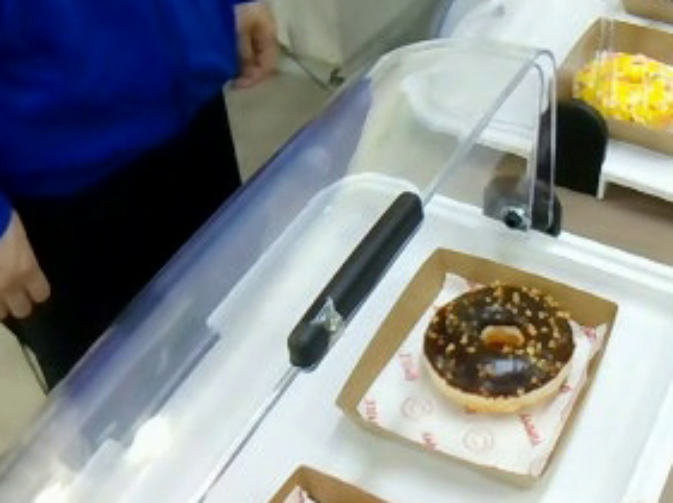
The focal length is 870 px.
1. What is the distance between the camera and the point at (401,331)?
approximately 55 centimeters
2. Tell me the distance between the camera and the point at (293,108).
approximately 215 centimeters
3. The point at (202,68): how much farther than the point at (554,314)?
approximately 30 centimeters
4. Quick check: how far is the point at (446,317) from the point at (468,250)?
approximately 8 centimeters
